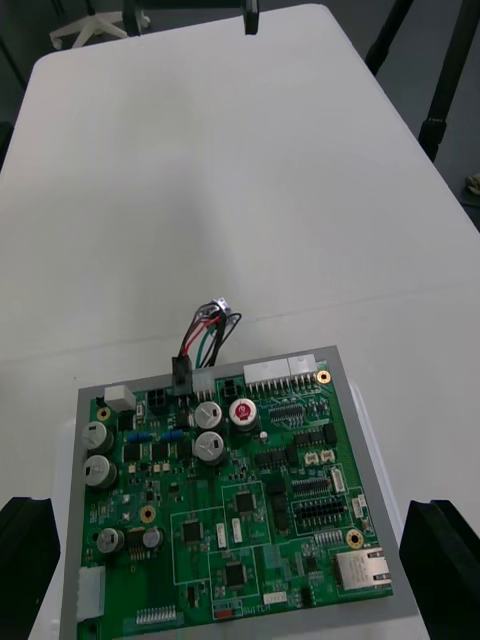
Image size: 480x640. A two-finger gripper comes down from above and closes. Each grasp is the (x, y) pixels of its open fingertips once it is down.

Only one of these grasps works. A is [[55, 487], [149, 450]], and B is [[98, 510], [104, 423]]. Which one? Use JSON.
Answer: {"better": "A", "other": "blocked"}

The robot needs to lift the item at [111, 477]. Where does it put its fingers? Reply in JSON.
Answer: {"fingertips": [[73, 493], [132, 454]]}

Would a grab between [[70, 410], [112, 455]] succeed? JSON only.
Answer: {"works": false, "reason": "misses"}

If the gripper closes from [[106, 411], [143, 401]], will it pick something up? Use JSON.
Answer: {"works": true}

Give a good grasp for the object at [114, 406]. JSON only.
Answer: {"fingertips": [[124, 381], [126, 424]]}

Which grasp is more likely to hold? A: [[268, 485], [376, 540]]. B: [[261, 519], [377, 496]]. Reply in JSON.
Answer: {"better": "B", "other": "blocked"}

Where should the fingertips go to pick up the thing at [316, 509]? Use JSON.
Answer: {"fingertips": [[264, 519], [376, 503]]}

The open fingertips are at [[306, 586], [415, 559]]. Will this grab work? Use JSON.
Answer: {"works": true}

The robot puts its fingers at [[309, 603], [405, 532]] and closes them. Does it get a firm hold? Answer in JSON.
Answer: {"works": true}

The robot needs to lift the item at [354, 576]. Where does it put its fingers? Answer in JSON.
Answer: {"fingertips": [[318, 578], [407, 569]]}

